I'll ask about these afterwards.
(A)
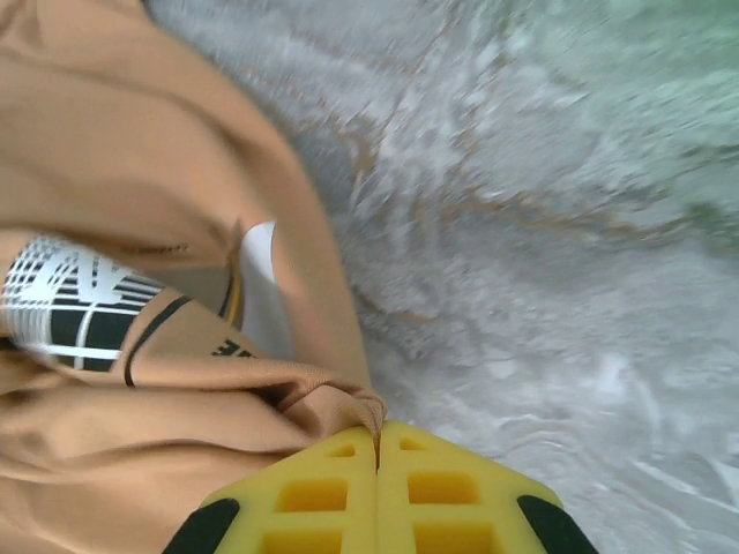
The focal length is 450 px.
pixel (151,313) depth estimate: 123 millimetres.
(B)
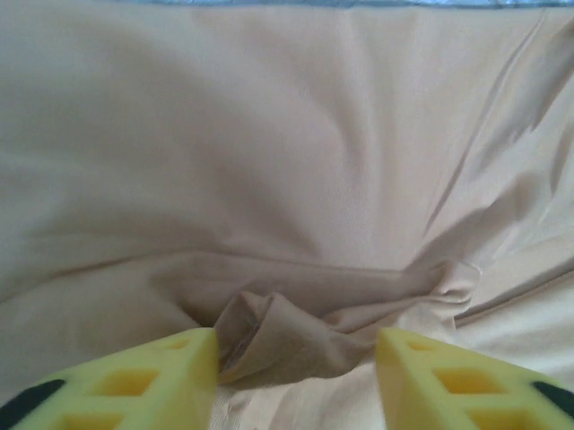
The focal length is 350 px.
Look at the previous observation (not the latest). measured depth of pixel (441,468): 72 millimetres.
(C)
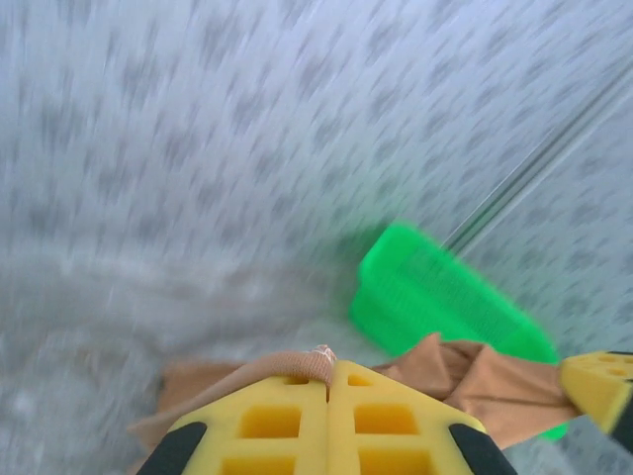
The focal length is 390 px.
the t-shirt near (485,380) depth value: 230 millimetres.
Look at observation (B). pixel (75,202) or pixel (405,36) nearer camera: Pixel (75,202).
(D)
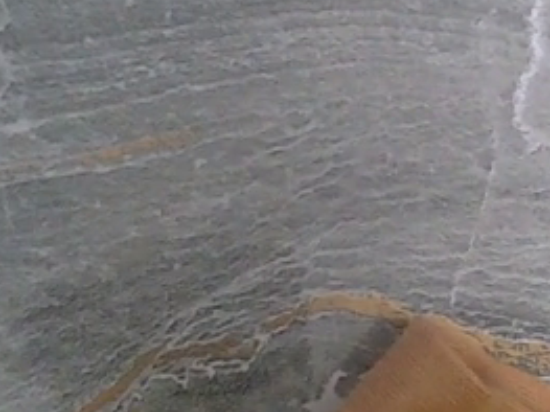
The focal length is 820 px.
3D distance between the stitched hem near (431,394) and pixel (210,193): 35 millimetres.
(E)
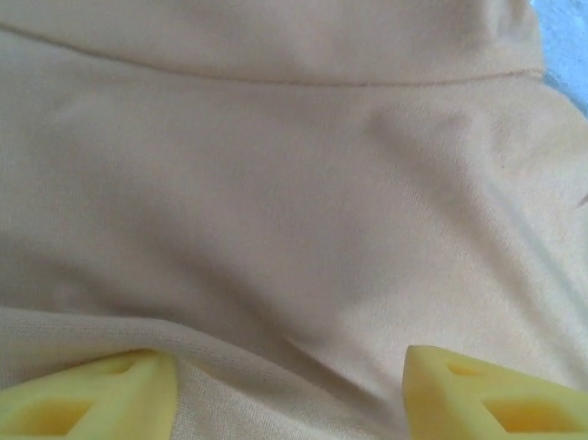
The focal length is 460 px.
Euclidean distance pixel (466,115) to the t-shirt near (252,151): 57 millimetres.
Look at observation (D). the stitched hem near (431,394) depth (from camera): 93 millimetres.
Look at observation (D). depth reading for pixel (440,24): 105 millimetres.
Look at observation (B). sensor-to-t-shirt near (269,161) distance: 125 millimetres.
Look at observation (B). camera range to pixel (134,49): 110 millimetres.
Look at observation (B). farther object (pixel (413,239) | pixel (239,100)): Pixel (413,239).
